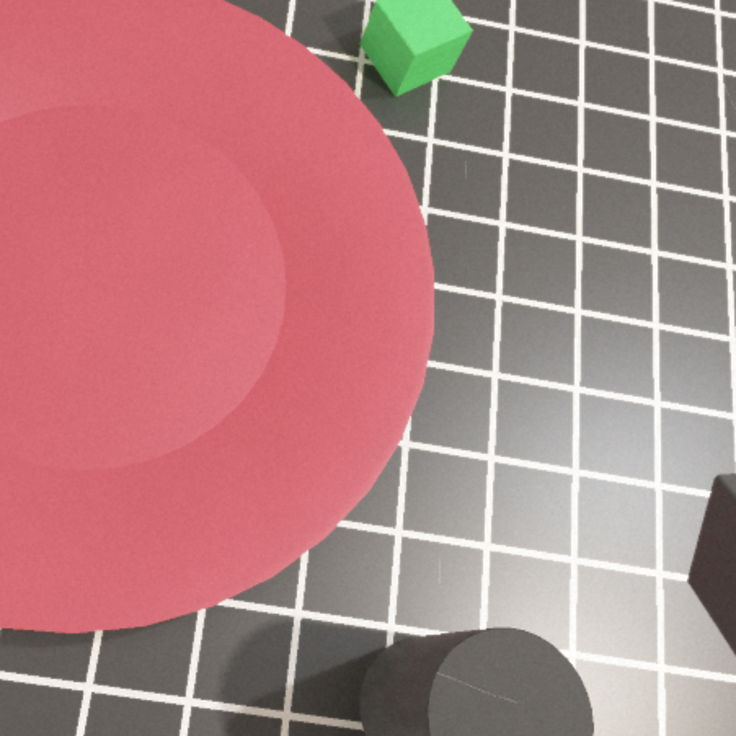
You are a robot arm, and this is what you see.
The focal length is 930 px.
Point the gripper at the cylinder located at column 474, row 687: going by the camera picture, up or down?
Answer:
down
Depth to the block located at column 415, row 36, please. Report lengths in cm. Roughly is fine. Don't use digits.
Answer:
thirty-four centimetres
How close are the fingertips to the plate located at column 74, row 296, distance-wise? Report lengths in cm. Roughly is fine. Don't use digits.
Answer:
twenty-two centimetres
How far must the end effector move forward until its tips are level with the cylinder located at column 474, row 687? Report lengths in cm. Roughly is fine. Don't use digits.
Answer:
seven centimetres
